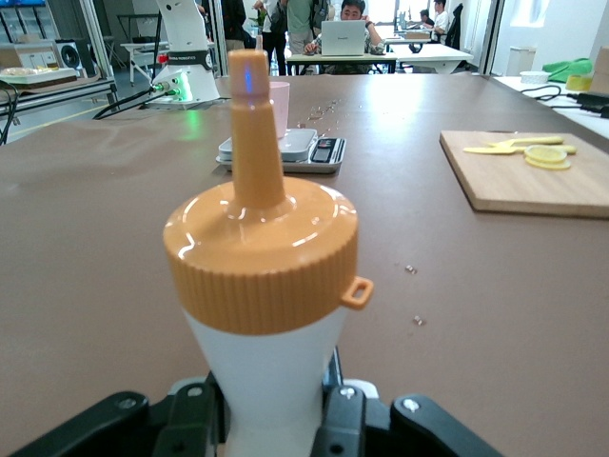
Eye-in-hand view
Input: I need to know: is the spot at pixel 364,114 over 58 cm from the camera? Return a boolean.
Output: true
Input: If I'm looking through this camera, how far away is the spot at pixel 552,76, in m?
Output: approximately 1.392 m
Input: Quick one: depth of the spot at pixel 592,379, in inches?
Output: approximately 9.3 in
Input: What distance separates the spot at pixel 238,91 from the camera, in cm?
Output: approximately 8.4 cm
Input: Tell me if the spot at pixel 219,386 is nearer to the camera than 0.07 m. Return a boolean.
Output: false
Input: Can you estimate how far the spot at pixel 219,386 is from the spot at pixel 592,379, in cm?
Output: approximately 24.8 cm
